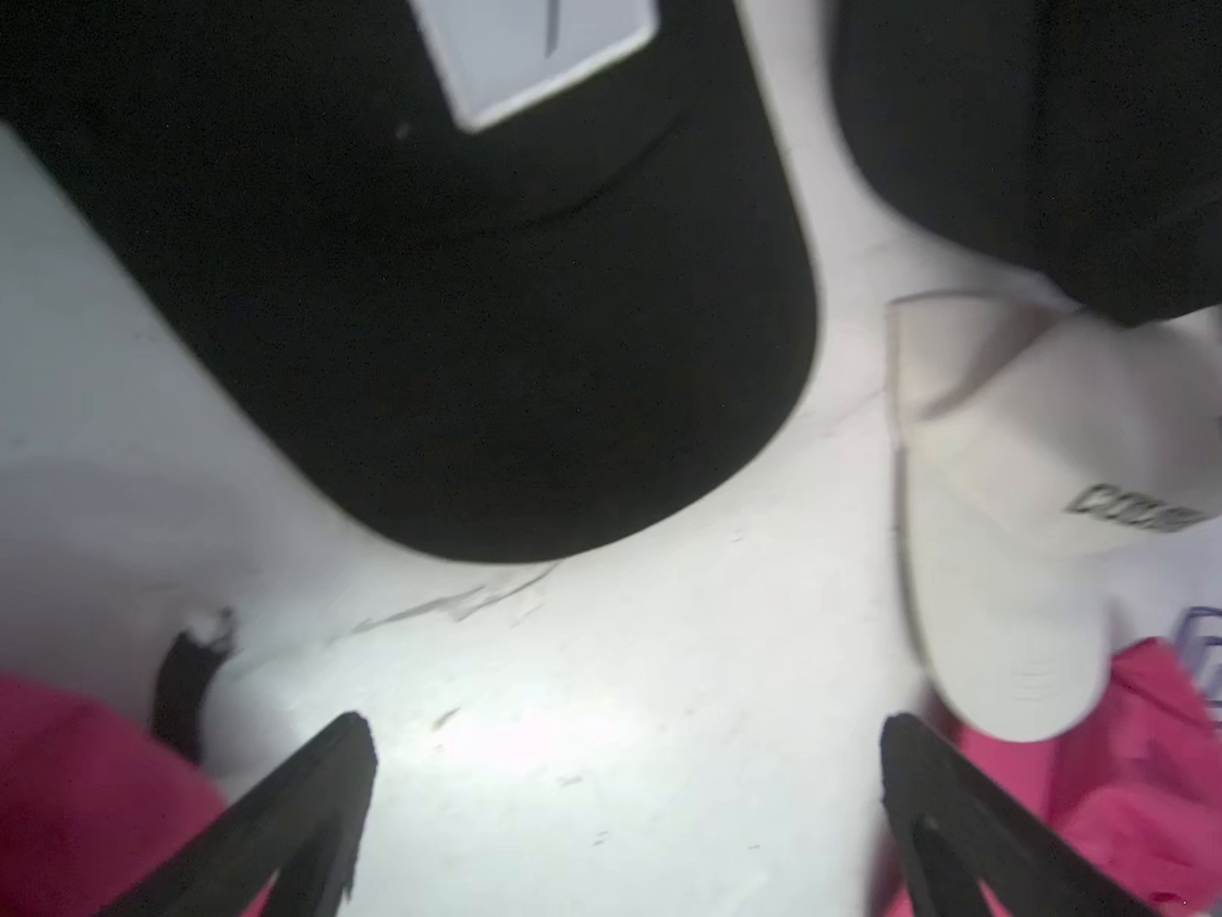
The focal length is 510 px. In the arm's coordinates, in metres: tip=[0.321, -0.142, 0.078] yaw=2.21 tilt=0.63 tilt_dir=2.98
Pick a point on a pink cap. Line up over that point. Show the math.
Pink cap: pixel (1149, 763)
Spot straight below the gripper: (535, 627)
Gap right in the image ≈ 0.314 m
Gap up in the image ≈ -0.112 m
Image right, in the arm's axes = (cos(yaw), sin(yaw)) = (cos(2.21), sin(2.21)) = (-0.597, 0.803)
Image up, in the arm's axes = (-sin(yaw), cos(yaw)) = (-0.803, -0.597)
Move = gap right * image right + gap up * image up = 0.314 * (-0.597, 0.803) + (-0.112) * (-0.803, -0.597) = (-0.098, 0.319) m
New position = tip + move = (0.321, -0.142) + (-0.098, 0.319) = (0.223, 0.177) m
Length of the move = sqrt((-0.098)^2 + 0.319^2) = 0.334 m
Lined up before moving (within 0.02 m)? 0.334 >= 0.02, so no
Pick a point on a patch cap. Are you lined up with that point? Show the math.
Patch cap: pixel (505, 358)
Spot straight below the gripper: (535, 627)
Gap right in the image ≈ -0.013 m
Gap up in the image ≈ 0.070 m
Image right, in the arm's axes = (cos(yaw), sin(yaw)) = (cos(2.21), sin(2.21)) = (-0.597, 0.803)
Image up, in the arm's axes = (-sin(yaw), cos(yaw)) = (-0.803, -0.597)
Move = gap right * image right + gap up * image up = -0.013 * (-0.597, 0.803) + 0.070 * (-0.803, -0.597) = (-0.048, -0.052) m
New position = tip + move = (0.321, -0.142) + (-0.048, -0.052) = (0.273, -0.194) m
Length of the move = sqrt((-0.048)^2 + (-0.052)^2) = 0.071 m
Lined up (within 0.02 m)? 0.071 >= 0.02, so no
